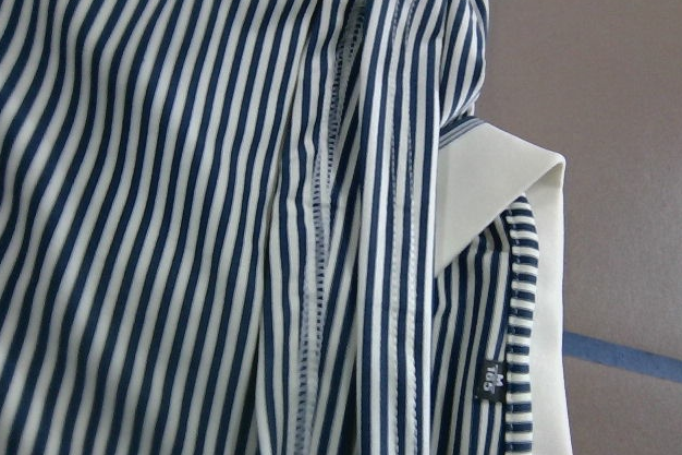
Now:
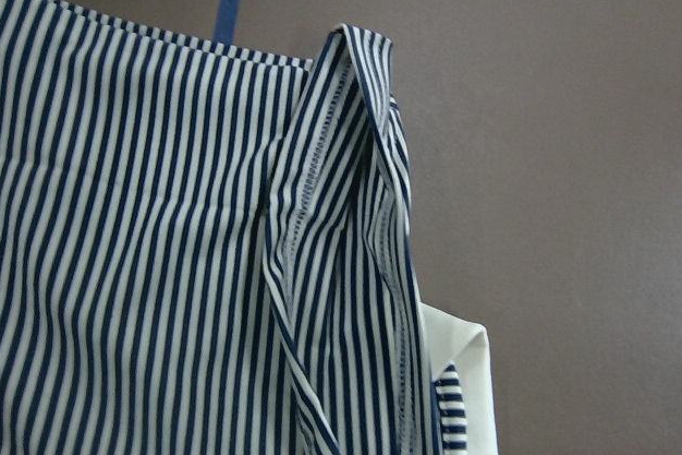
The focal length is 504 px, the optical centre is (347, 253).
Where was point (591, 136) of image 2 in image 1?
[665, 16]
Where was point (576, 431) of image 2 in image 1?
[640, 305]
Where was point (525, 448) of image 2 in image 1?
[588, 313]
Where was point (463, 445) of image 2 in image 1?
[536, 284]
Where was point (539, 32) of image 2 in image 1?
out of view
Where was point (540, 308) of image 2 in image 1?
[610, 173]
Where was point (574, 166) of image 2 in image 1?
[649, 41]
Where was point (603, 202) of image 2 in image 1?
[674, 83]
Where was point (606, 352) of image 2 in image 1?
[672, 232]
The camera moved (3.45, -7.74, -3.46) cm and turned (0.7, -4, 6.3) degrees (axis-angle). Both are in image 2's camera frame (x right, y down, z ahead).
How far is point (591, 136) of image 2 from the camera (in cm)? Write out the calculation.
In image 1: (665, 16)
Lens distortion: small
Corrected for the turn = (665, 16) rotated by (-0.7, 4, -6.3) degrees = (685, -24)
Shift in y = -24 - 136 = -160 px
Pixels from centre = -24 - 253 = -277 px
Depth = (focal length * move down - pixels from centre * move ahead) / shift = (504 * (-7.74) - (-277) * (-3.46)) / (-160) = (-3900.96 - 958.42) / (-160) = -4859.38 / (-160) = 30.4 cm
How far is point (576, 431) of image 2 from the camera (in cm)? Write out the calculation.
In image 1: (640, 305)
Lens distortion: small
Corrected for the turn = (640, 305) rotated by (-0.7, 4, -6.3) degrees = (694, 278)
Shift in y = 278 - 431 = -153 px
Pixels from centre = 278 - 253 = 25 px
Depth = (focal length * move down - pixels from centre * move ahead) / shift = (504 * (-7.74) - 25 * (-3.46)) / (-153) = (-3900.96 - (-86.5)) / (-153) = -3814.46 / (-153) = 24.9 cm
